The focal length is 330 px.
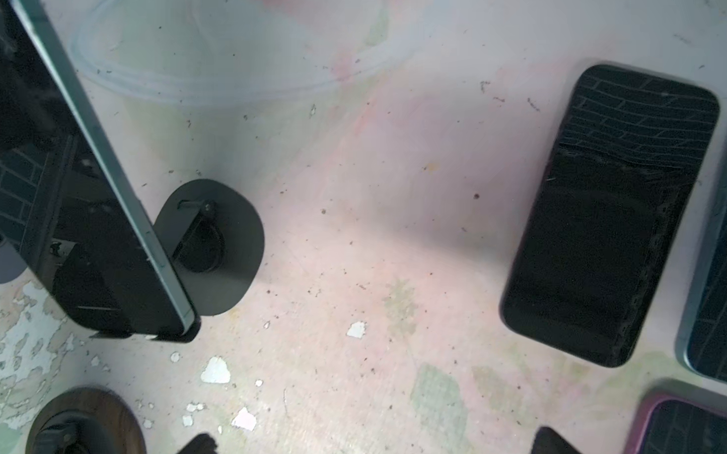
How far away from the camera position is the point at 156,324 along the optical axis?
170mm

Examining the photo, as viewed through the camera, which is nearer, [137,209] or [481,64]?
[137,209]

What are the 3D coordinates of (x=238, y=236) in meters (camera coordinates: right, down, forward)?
(-0.084, 0.008, 0.228)

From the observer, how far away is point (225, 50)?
246 millimetres

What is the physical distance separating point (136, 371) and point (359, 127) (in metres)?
0.22

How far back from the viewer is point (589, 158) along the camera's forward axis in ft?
0.62

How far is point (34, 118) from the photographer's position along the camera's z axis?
0.12 meters

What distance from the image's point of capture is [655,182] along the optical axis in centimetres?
18.2

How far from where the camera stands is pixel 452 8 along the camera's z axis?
22.1cm

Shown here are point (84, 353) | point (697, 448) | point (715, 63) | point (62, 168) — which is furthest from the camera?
point (84, 353)

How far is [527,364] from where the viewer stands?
189 mm

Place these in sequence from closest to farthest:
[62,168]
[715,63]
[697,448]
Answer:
1. [62,168]
2. [697,448]
3. [715,63]

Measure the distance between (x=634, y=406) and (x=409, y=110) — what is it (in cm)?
20.7

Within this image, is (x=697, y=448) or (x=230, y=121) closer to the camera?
(x=697, y=448)

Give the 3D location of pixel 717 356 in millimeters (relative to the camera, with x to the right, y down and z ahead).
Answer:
(186, 64, 168)

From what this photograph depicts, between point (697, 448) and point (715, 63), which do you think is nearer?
point (697, 448)

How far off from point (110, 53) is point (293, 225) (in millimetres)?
188

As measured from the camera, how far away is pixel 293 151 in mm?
229

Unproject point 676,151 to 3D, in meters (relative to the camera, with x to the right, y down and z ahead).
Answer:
(0.168, -0.038, 0.182)

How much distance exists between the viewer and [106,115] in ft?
0.84

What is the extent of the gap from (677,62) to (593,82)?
0.05 m

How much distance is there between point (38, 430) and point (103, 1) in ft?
0.97

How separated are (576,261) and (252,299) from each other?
0.20 meters
